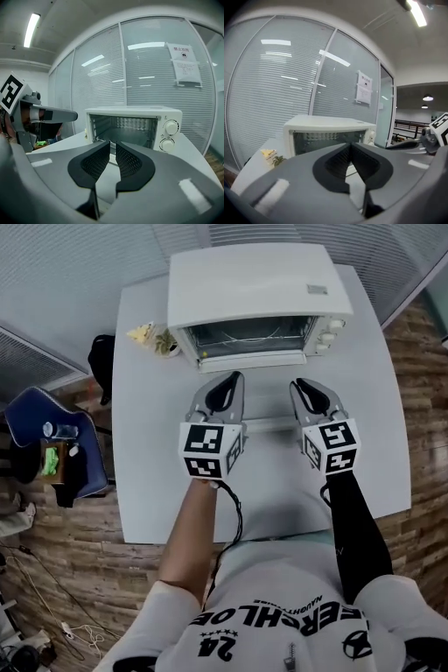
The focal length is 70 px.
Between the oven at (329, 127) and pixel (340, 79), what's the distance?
about 68.2 centimeters
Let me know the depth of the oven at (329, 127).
about 21.7 centimeters
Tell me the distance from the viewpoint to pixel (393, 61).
about 139.9 centimeters
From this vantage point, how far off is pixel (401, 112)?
about 179.9 centimeters
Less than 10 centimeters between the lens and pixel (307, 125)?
no
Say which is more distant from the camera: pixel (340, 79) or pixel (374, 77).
pixel (374, 77)
